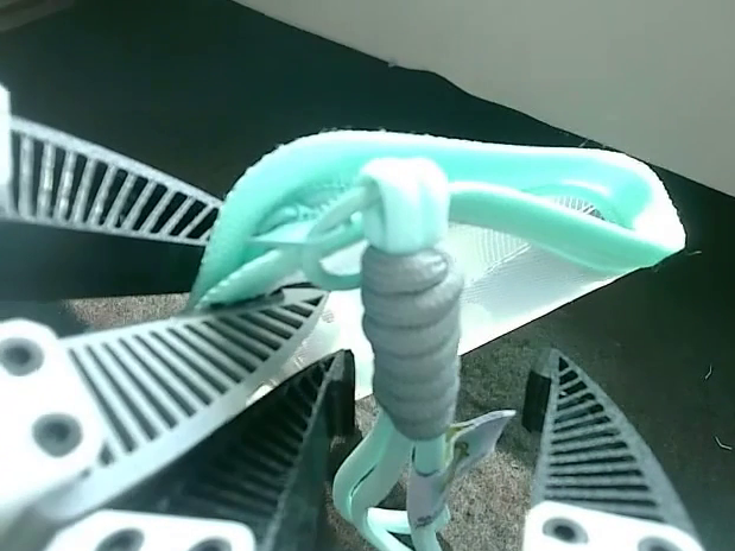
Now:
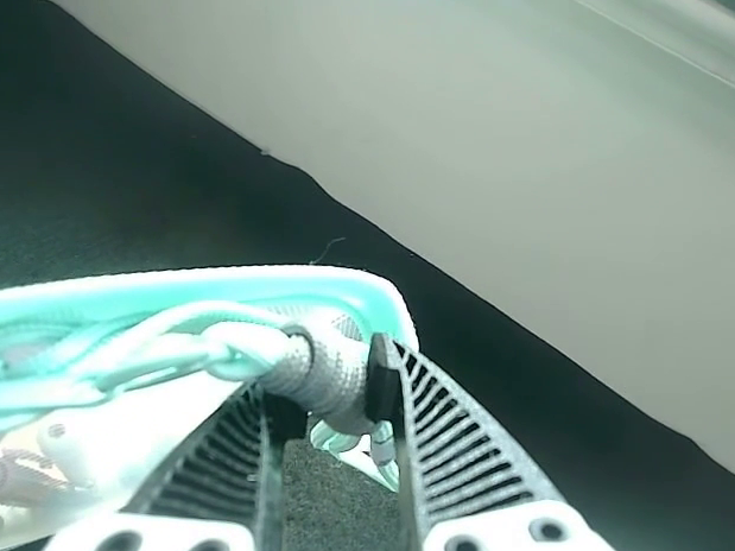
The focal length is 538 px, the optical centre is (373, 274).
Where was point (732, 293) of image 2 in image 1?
out of view
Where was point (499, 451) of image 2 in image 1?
on the gripper
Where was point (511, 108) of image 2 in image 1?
out of view
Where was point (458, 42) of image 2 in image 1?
out of view
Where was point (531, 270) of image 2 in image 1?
out of view
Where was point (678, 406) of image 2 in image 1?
out of view
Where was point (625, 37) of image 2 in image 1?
out of view
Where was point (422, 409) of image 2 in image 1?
on the gripper
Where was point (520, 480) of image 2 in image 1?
on the gripper
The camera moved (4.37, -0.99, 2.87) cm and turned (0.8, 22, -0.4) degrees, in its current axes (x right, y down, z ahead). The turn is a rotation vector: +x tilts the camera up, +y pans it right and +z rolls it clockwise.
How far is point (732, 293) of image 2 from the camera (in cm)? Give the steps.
In image 1: out of view, so can't triangulate
Estimated depth ≈ 37.4 cm
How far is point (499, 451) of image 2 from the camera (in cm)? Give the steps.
In image 1: it moves with the camera, so can't triangulate
Estimated depth ≈ 9.6 cm
